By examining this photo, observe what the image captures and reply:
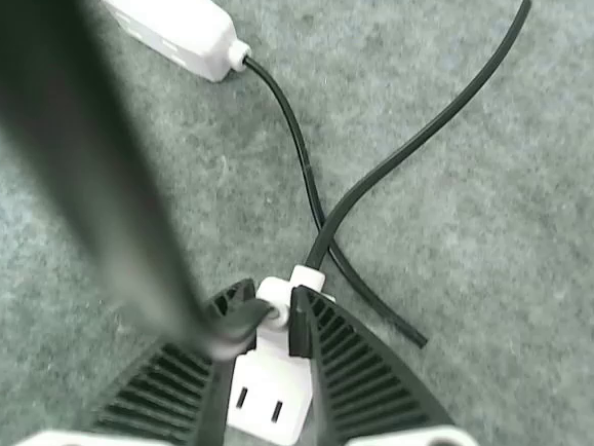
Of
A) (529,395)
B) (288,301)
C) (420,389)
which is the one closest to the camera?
(420,389)

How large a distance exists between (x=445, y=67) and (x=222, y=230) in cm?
10.3

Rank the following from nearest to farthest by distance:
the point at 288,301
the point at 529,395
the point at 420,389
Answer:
the point at 420,389, the point at 288,301, the point at 529,395

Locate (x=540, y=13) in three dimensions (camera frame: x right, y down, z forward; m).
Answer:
(0.092, -0.079, 0.174)

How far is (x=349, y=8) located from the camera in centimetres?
17.6

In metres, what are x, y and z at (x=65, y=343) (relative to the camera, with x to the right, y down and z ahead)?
(-0.080, 0.042, 0.162)

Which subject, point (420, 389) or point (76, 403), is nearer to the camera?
point (420, 389)

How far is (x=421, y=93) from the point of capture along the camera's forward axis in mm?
171

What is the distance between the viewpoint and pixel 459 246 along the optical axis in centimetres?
16.3

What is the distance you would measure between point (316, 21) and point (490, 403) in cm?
15.0

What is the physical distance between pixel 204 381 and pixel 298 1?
14.5 cm

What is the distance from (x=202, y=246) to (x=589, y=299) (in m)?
0.136

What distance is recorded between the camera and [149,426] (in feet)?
0.267

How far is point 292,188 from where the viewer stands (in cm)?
16.7

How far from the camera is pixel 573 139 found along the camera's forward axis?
0.167 meters

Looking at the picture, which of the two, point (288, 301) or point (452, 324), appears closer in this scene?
point (288, 301)

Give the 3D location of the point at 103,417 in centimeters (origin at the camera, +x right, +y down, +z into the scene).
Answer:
(-3.4, 3.4, 8.2)

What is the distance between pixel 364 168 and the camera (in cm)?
16.7

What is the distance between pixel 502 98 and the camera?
0.170 meters

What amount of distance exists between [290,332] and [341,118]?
0.084 m

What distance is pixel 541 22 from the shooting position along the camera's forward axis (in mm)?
174

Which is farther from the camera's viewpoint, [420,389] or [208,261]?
[208,261]

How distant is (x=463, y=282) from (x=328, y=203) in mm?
54
